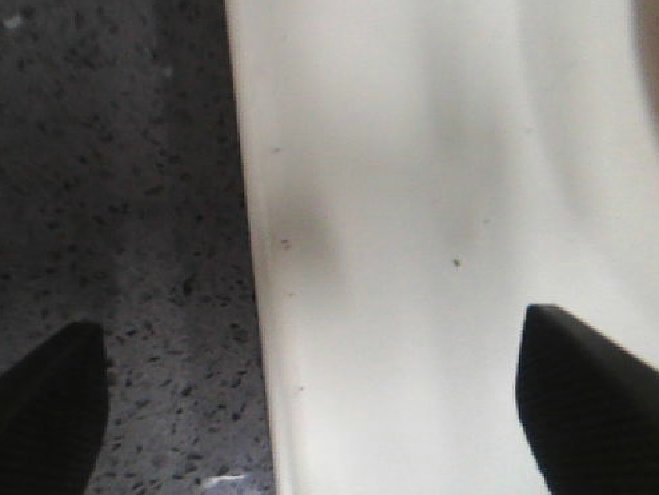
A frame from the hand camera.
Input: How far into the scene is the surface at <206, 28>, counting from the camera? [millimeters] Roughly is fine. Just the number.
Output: 152
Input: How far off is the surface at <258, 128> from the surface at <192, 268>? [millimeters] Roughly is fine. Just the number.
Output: 37
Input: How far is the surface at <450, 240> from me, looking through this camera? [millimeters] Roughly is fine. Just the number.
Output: 164
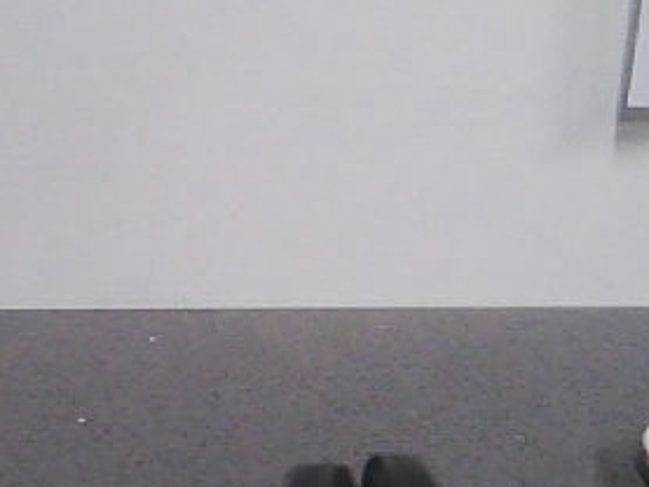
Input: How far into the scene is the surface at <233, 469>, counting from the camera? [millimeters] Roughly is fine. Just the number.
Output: 463
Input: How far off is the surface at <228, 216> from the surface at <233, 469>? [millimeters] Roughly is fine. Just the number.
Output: 221
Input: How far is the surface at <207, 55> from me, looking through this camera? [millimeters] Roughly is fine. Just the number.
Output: 631
